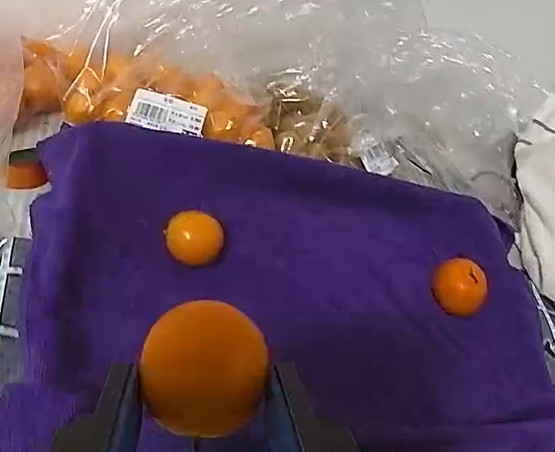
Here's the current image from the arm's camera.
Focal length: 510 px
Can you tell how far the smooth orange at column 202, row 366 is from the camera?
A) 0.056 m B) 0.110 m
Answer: B
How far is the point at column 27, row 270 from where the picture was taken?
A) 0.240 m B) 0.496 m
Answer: A
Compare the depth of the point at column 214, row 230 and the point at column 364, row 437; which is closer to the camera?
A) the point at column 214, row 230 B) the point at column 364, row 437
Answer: B
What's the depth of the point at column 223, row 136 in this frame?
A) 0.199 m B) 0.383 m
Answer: B
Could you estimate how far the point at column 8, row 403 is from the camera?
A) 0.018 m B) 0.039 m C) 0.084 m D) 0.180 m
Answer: D
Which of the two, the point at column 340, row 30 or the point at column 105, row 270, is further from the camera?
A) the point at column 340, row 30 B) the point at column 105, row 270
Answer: A
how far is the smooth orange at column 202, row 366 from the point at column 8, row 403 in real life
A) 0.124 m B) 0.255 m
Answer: A
